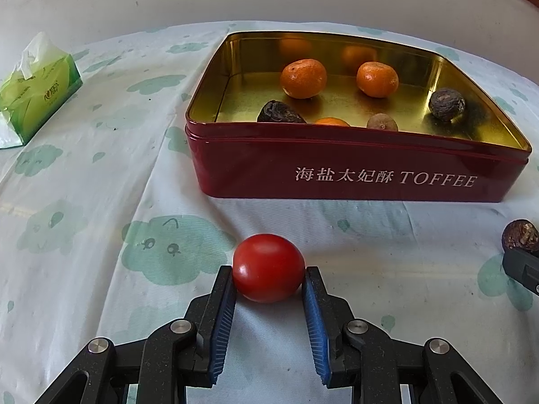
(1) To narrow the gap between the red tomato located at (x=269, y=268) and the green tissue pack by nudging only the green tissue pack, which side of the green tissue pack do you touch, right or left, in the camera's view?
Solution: left
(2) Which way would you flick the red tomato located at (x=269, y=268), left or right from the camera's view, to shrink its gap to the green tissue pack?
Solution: left
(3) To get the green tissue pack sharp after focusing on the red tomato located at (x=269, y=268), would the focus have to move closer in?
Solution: no
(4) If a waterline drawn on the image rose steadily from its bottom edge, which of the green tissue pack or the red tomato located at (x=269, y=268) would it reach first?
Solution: the red tomato
